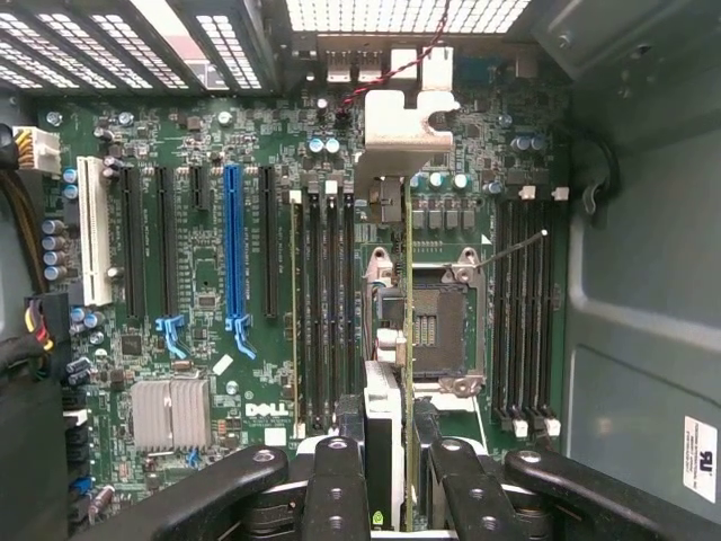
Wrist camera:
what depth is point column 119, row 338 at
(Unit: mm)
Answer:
Looks like 272 mm.
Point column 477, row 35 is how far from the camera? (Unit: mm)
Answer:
About 234 mm from the camera.
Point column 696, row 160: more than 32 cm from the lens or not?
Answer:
no
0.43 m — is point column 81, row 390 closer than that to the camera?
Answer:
yes
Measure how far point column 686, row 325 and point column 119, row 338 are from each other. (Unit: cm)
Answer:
approx 30.2 cm
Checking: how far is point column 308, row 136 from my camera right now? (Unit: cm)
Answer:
26.8 cm from the camera.
